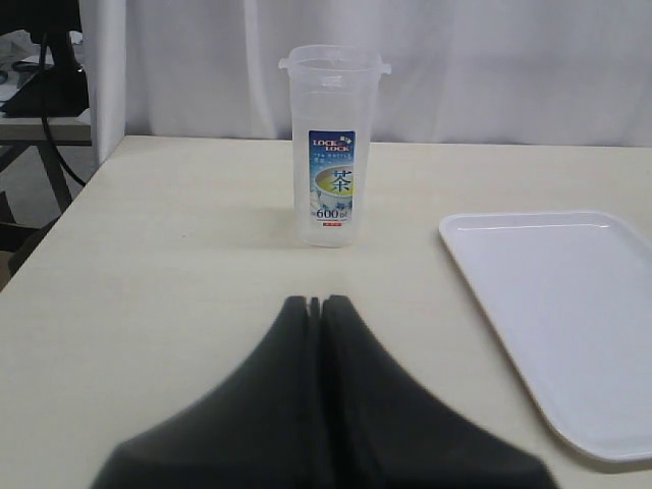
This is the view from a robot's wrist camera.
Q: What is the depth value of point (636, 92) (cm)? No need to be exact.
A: about 66 cm
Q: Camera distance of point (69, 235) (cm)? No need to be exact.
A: about 47 cm
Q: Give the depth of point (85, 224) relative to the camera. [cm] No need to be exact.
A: about 49 cm
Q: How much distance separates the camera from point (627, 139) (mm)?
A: about 691 mm
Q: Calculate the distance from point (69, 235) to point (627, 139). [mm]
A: about 698 mm
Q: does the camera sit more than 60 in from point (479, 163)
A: no
